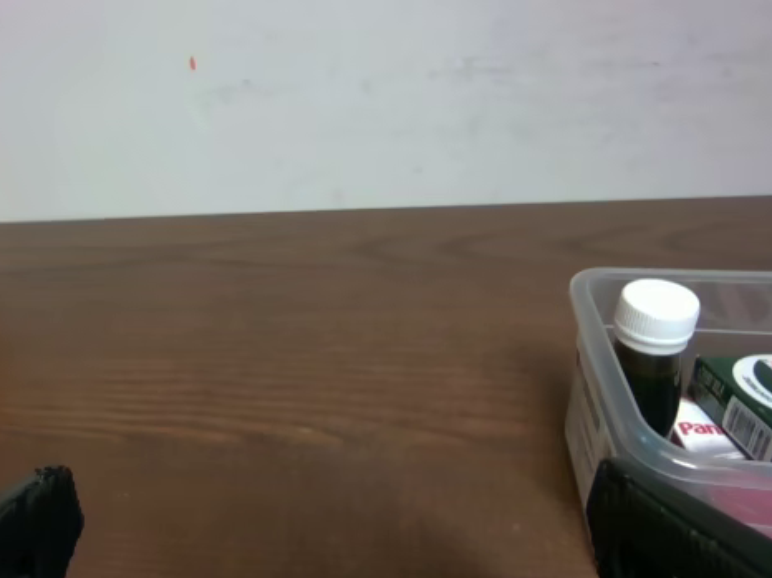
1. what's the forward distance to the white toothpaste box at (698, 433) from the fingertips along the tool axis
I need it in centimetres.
about 13.2 centimetres
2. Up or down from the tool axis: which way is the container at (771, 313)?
down
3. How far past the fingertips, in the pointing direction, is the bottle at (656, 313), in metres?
about 0.122 metres
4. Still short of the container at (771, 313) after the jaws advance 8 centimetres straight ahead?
yes
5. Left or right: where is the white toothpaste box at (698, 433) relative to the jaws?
right
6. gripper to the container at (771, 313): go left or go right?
right
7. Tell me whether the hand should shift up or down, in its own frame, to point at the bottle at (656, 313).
down
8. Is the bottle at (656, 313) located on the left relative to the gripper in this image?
no
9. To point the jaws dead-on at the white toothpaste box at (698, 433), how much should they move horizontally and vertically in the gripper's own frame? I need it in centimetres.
18.2 centimetres right, 9.9 centimetres down
